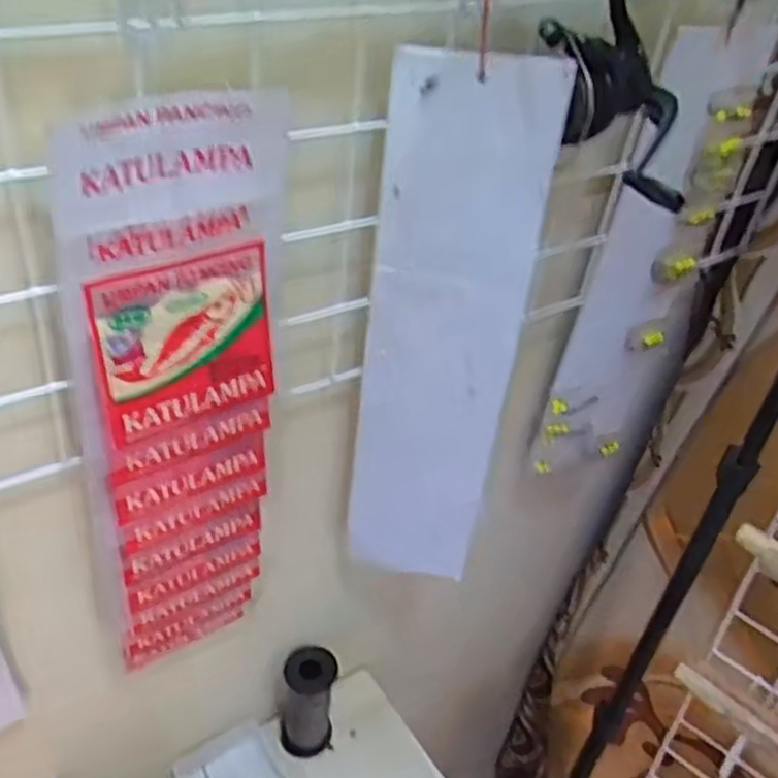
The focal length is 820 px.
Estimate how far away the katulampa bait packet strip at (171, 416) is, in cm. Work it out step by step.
Endpoints: (171, 94), (171, 653)
True size ~ 33.5 cm
Size in pixels = 653 - 94 = 559 px
Depth = focal length * true size / size in pixels = 820 * 33.5 / 559 = 49.1 cm
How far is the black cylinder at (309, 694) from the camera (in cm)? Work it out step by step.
Endpoints: (313, 644), (300, 757)
True size ~ 10.7 cm
Size in pixels = sqrt((313 - 300)**2 + (757 - 644)**2) = 114 px
Depth = focal length * true size / size in pixels = 820 * 10.7 / 114 = 77.0 cm
